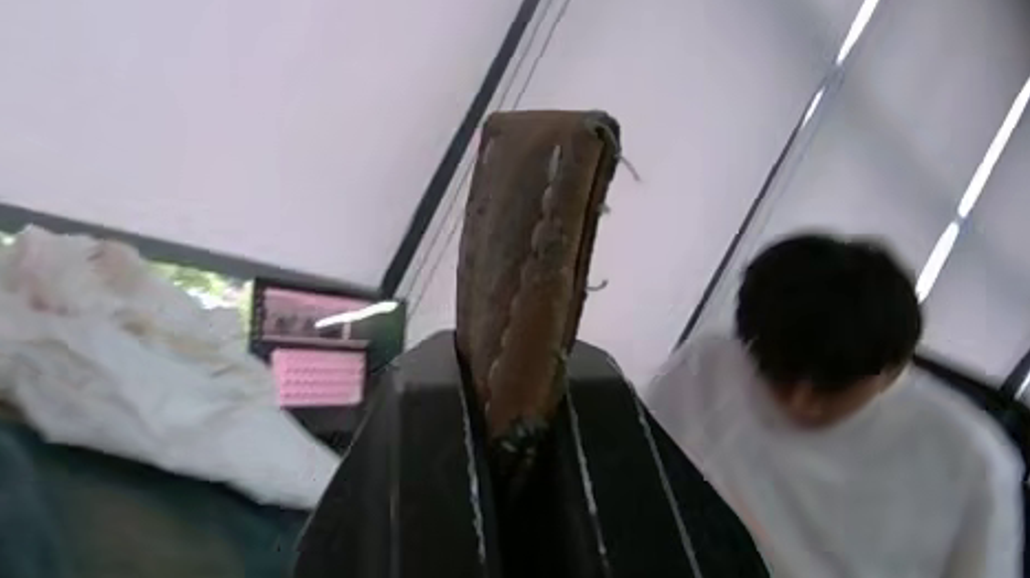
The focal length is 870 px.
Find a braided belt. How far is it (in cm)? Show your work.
Location: (537, 272)
Endpoints: (485, 419), (559, 110)
Apparent size = sqrt((559 - 485)^2 + (419 - 110)^2) = 318 px
True size ≈ 2.7 cm
Depth = focal length * true size / apparent size = 870 * 2.7 / 318 = 7.4 cm
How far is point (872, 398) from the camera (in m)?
0.92
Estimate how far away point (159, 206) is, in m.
1.07
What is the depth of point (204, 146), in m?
1.10
